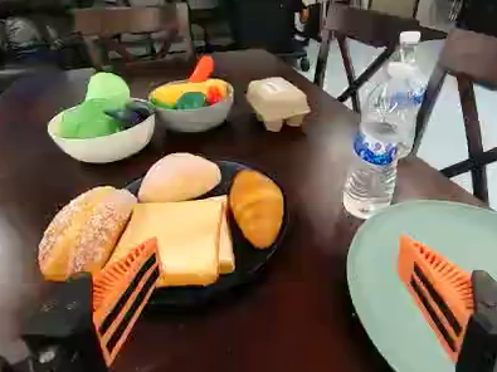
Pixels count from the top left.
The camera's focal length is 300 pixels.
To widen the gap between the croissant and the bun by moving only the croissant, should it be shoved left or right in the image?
right
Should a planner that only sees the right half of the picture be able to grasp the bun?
no
